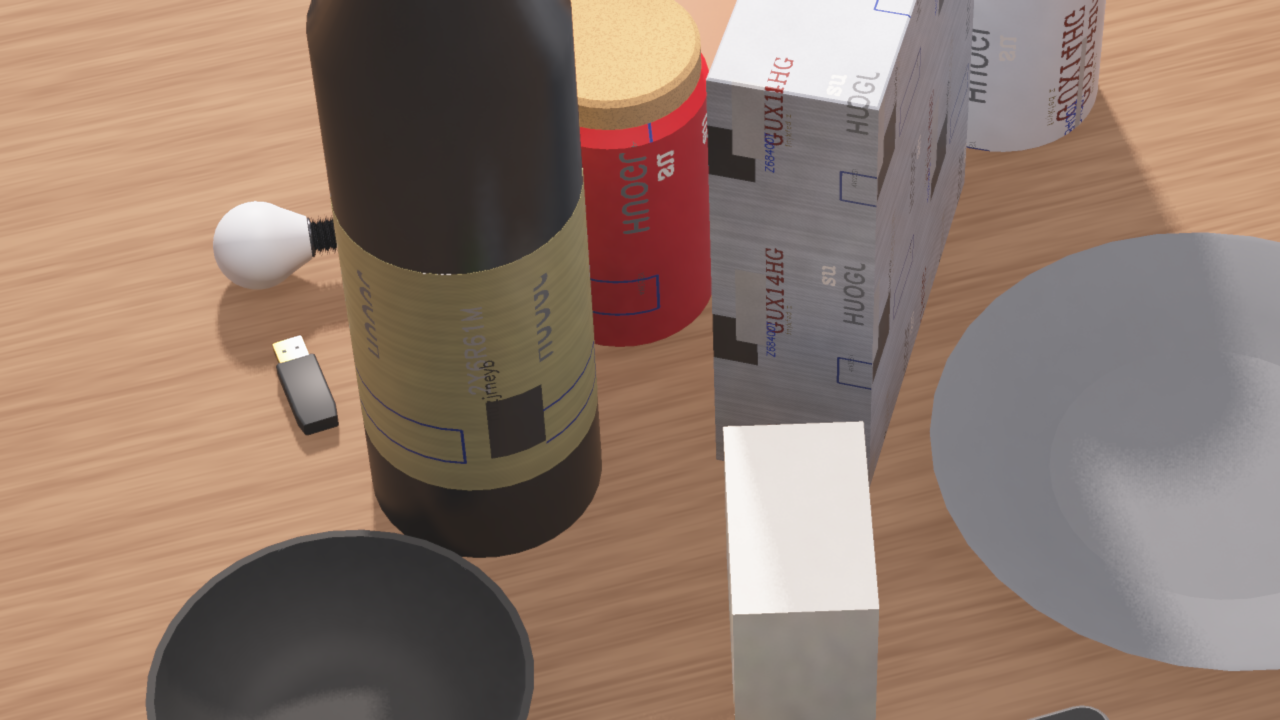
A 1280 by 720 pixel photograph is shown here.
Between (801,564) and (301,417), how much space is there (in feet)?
0.782

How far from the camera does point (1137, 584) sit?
1234 mm

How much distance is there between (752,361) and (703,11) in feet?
0.847

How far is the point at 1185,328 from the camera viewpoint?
1.313m

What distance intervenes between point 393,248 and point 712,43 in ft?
1.082

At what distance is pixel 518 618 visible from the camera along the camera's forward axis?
1.194m

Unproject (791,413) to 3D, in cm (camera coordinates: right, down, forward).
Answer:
(5.6, 2.0, 125.3)

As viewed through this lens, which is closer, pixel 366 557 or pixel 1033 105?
pixel 366 557

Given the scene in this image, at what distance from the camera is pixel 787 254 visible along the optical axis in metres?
1.189

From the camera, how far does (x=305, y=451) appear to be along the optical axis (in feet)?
4.253

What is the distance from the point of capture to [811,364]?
4.033ft

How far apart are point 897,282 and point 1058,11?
0.509 ft

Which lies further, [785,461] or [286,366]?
[286,366]

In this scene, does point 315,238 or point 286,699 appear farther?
point 315,238

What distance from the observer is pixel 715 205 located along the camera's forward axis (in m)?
1.181

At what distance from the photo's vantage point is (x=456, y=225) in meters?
1.125

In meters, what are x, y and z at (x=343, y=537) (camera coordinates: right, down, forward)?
(-0.107, 0.064, 1.221)
